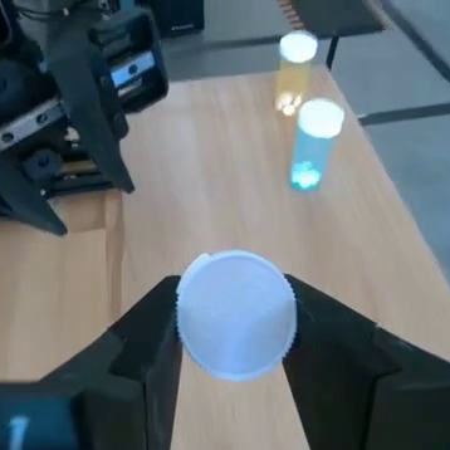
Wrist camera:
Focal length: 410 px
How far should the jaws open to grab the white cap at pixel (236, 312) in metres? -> 0.026 m
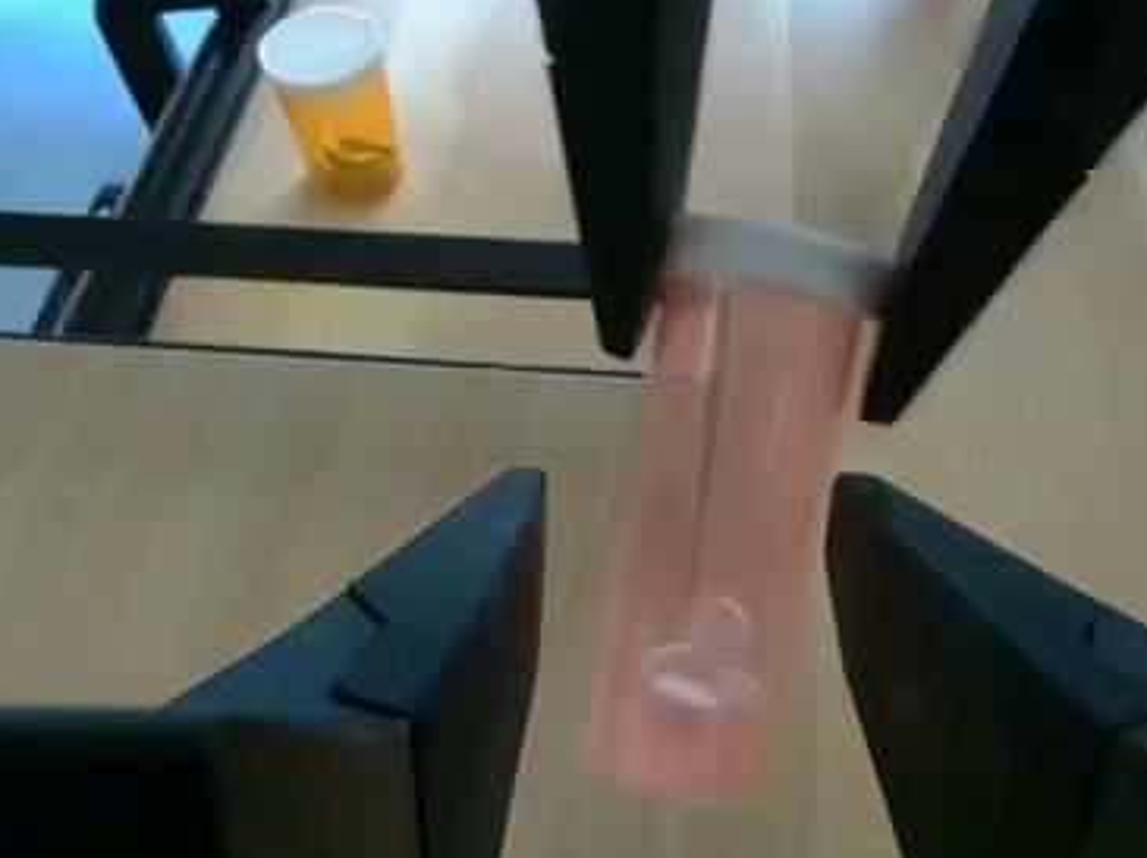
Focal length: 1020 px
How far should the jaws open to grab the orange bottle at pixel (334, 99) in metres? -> 0.040 m
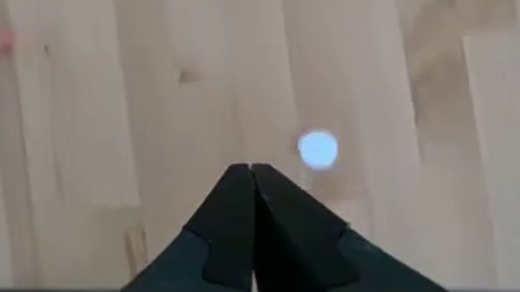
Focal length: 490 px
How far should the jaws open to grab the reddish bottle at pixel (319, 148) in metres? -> 0.028 m
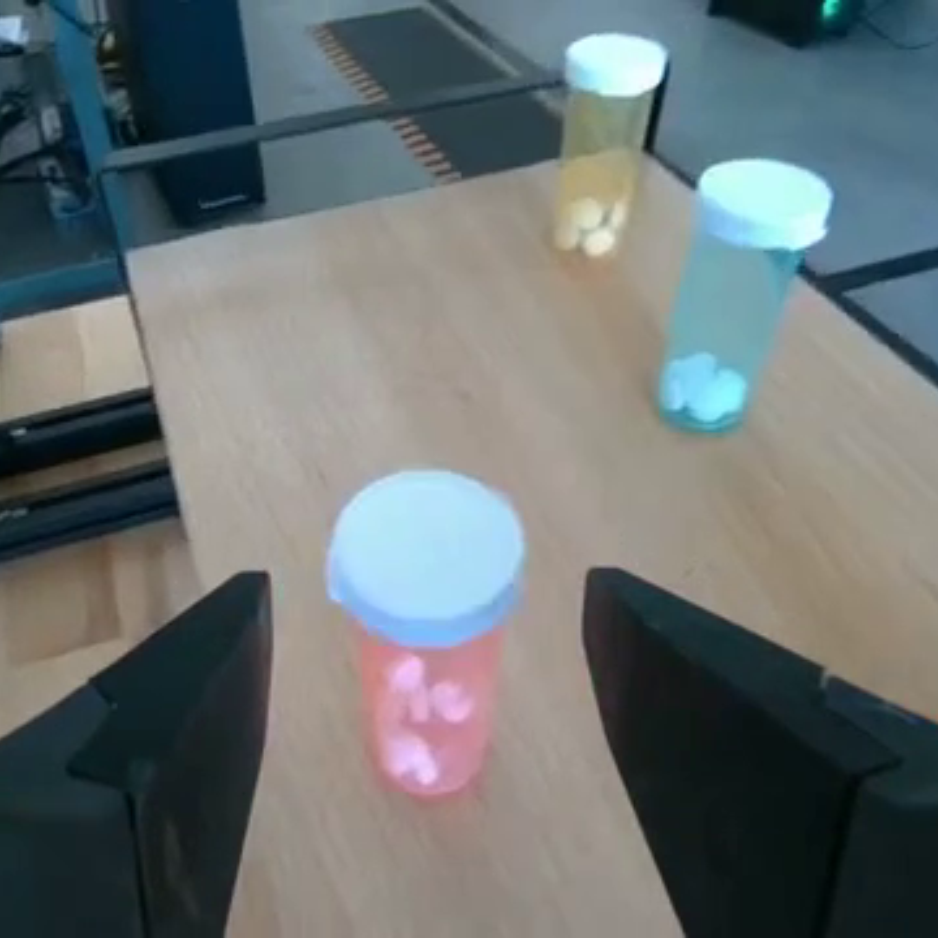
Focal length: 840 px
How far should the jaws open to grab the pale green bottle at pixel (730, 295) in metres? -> 0.024 m
